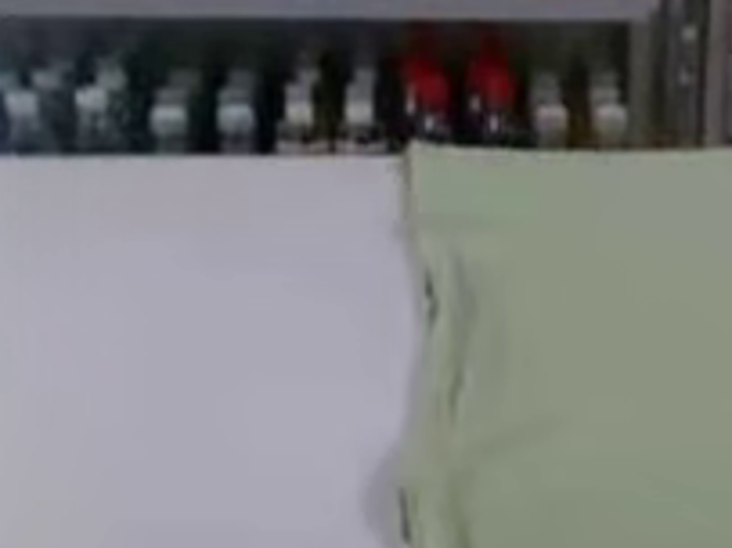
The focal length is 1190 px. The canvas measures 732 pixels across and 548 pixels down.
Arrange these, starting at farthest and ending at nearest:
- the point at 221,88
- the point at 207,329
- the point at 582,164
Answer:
the point at 221,88 > the point at 582,164 > the point at 207,329

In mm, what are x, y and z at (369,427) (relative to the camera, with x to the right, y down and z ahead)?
(3, 56, 441)

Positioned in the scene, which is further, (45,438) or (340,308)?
(340,308)

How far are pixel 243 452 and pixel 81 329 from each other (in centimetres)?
11.6

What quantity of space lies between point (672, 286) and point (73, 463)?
25.7 centimetres

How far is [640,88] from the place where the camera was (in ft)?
4.832

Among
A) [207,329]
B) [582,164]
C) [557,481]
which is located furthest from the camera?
[582,164]

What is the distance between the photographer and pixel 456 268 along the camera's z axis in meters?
0.541

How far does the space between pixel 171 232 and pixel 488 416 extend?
22.3cm

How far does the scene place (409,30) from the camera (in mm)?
1516

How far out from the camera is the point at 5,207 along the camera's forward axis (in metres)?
0.629

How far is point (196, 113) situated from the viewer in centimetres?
146.7

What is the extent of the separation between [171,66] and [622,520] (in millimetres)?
1290

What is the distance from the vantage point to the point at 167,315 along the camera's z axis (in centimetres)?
52.4

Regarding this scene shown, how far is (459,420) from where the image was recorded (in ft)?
1.414

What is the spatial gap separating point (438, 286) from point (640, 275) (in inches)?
3.63

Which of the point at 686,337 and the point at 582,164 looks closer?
the point at 686,337

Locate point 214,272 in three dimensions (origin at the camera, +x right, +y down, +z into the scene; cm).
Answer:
(-6.4, 0.1, 55.6)

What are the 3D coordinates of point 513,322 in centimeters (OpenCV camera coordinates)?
(6.3, 2.1, 49.8)

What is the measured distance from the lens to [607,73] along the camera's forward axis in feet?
4.925

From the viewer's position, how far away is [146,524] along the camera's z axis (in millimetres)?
399

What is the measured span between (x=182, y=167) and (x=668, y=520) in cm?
37.7
